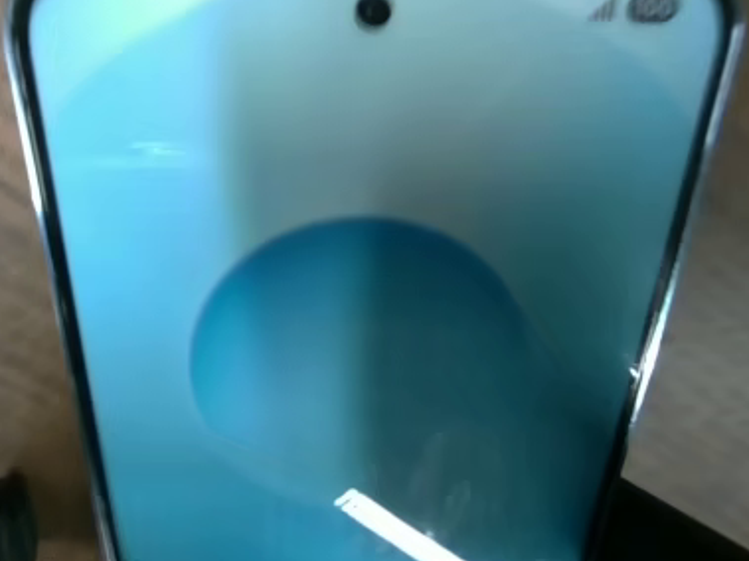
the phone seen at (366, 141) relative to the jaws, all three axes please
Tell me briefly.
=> 6 millimeters right, 56 millimeters up and 5 millimeters back.
